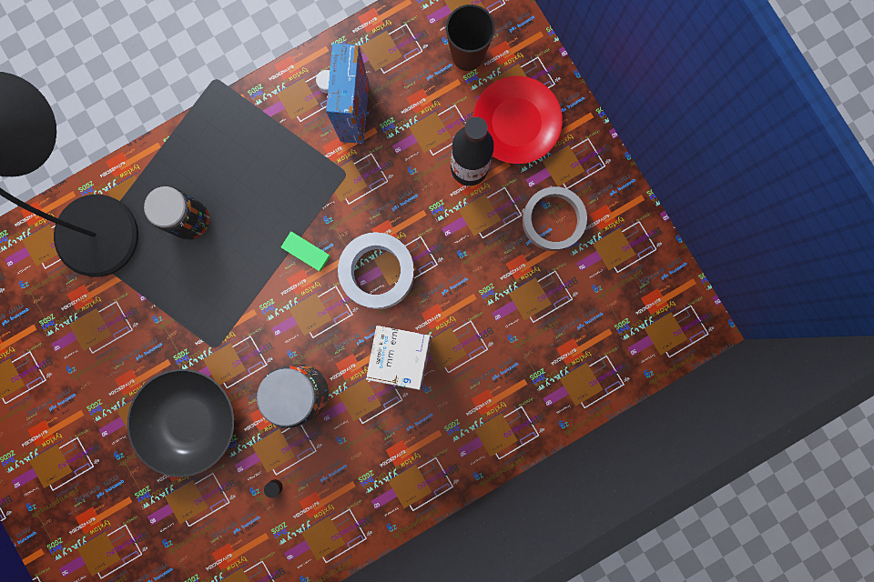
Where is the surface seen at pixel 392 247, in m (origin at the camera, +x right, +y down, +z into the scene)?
(-0.067, -0.066, 1.223)

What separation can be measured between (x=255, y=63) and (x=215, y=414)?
1091mm

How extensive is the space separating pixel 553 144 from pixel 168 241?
0.630 metres

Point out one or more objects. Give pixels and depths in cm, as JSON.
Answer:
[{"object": "plate", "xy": [520, 118], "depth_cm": 128.2}, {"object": "jar", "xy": [292, 395], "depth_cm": 112.7}]

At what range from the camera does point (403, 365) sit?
1.038 m

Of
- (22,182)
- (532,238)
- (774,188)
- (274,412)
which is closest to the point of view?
(774,188)

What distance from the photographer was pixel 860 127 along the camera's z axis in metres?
2.000

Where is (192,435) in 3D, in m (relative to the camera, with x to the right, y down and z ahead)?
(-0.381, 0.225, 1.247)

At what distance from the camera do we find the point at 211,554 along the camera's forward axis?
1.238 metres

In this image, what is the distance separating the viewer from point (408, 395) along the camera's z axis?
125.5 centimetres

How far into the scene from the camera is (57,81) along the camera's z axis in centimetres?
201.6

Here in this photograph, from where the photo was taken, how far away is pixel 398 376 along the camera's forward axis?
1.036 metres

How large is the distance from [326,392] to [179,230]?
326mm

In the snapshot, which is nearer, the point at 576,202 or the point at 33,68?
the point at 576,202

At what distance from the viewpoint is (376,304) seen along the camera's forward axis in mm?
1217

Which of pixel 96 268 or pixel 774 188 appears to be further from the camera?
pixel 96 268

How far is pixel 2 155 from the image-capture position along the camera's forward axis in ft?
3.269

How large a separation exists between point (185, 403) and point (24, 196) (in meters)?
1.061
